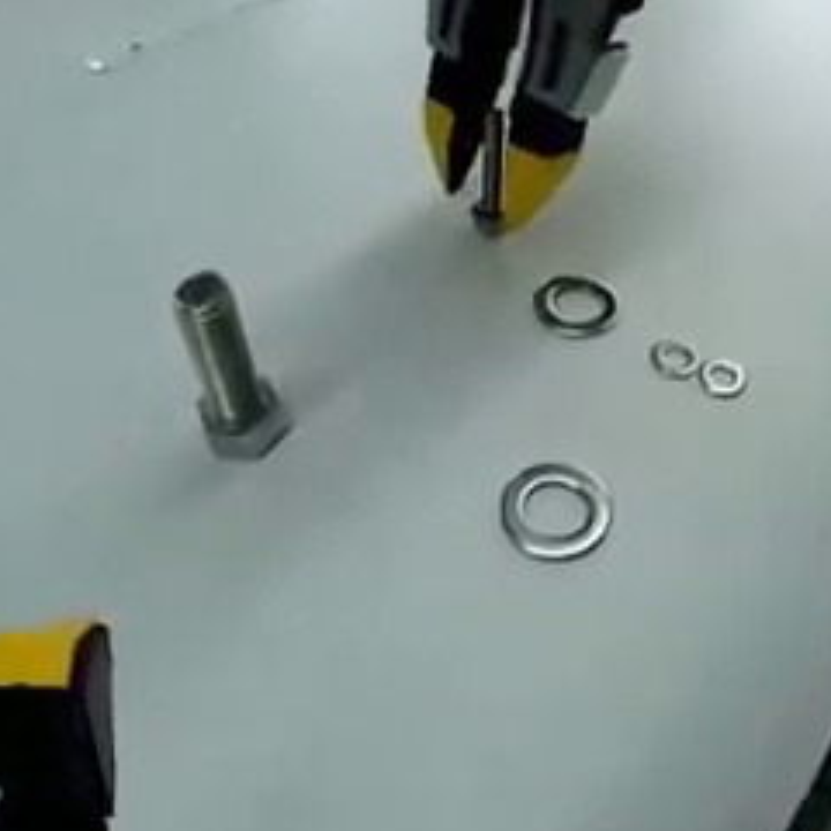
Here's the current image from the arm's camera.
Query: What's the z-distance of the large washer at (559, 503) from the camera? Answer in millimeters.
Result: 237mm.
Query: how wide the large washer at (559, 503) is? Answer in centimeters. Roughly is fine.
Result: 4cm.
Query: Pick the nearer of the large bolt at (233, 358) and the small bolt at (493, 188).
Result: The large bolt.
